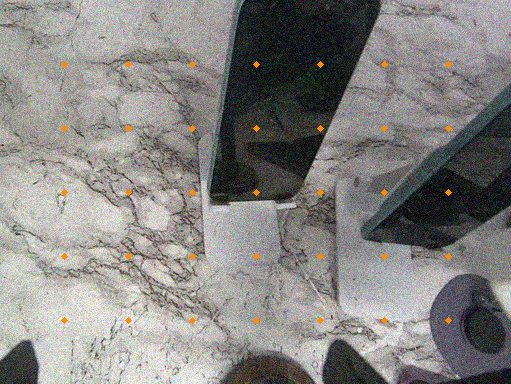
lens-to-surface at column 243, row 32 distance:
161 mm
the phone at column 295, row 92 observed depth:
198 mm
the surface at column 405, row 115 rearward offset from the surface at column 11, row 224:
132 mm
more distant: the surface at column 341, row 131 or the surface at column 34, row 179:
the surface at column 341, row 131
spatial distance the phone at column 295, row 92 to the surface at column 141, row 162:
156 mm
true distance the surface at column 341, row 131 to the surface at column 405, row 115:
72 mm
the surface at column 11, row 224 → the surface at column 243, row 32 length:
235 mm
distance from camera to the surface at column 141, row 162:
290 mm
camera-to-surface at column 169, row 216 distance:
289 mm
